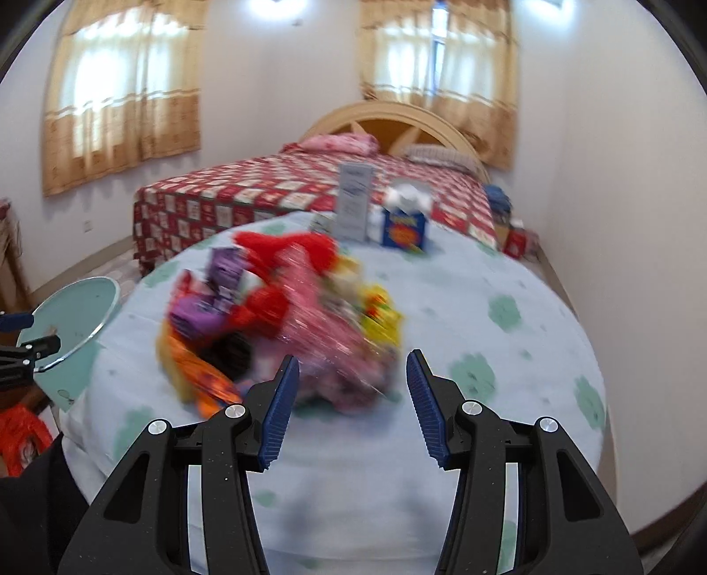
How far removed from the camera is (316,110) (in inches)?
95.92

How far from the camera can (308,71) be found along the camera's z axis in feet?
7.30

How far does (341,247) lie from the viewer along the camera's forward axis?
1.377ft

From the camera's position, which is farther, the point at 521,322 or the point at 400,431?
the point at 521,322

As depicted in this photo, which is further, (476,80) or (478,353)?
(476,80)

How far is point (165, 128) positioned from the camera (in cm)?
162.6

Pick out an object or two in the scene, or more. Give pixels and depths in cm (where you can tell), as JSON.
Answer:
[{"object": "bin", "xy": [75, 319]}, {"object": "red bag", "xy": [22, 438]}, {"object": "blue tissue box", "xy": [404, 228], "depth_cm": 41.7}, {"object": "white carton", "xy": [356, 208], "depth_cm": 42.1}]

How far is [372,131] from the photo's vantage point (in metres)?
2.31

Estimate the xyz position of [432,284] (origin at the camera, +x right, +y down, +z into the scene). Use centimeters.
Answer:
(10.7, -0.8, 34.3)

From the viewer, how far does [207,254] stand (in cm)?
36.6

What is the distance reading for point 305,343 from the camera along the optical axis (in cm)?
16.2

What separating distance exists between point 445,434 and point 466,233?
61.5 cm

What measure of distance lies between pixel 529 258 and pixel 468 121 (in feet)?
4.42

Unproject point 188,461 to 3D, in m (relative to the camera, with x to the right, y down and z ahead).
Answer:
(-0.048, 0.051, 0.060)

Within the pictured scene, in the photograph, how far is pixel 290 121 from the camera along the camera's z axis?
2.59 metres

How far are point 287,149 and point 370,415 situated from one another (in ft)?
8.35

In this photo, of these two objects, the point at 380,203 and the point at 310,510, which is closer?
the point at 310,510

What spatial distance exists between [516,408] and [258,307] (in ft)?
0.75
